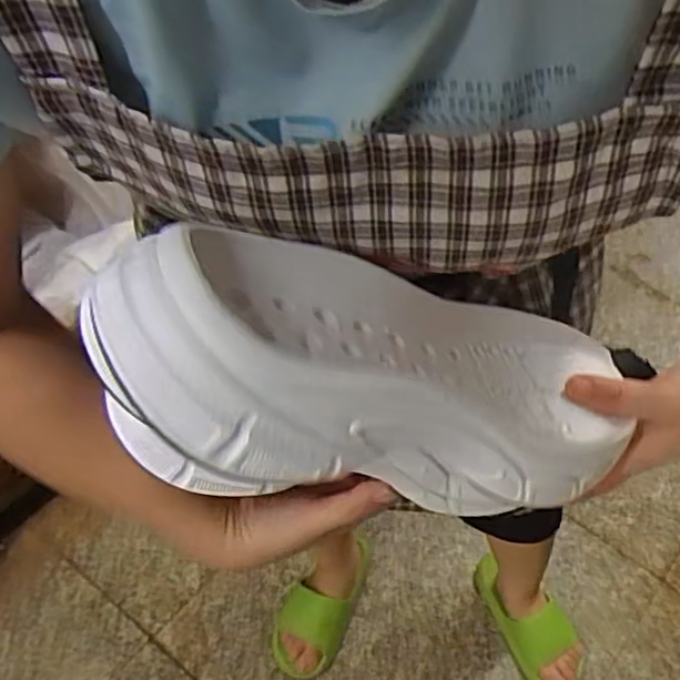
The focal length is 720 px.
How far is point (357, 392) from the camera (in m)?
0.293
